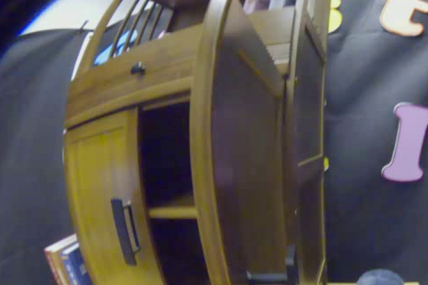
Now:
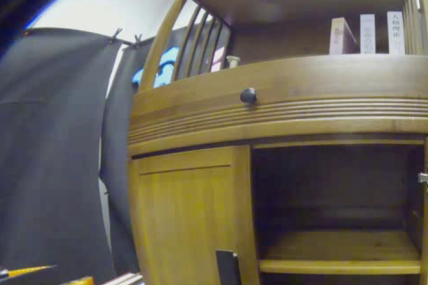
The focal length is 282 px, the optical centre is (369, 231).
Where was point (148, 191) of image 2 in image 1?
[75, 156]
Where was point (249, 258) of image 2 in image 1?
[139, 207]
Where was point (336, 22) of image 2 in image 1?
out of view
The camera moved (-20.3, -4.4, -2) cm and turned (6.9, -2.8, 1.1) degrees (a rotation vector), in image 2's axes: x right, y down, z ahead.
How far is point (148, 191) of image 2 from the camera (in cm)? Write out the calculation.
In image 1: (75, 156)
Lens distortion: too large to triangulate
Depth by eye ≈ 37.8 cm
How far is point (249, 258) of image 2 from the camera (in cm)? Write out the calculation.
In image 1: (139, 207)
Lens distortion: too large to triangulate
Depth by eye ≈ 42.0 cm
